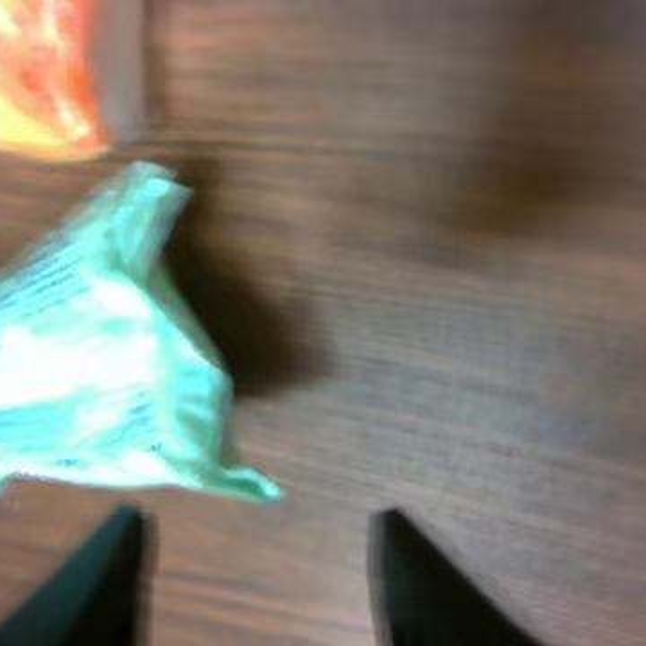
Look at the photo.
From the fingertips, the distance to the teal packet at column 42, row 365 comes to 6.8 centimetres.
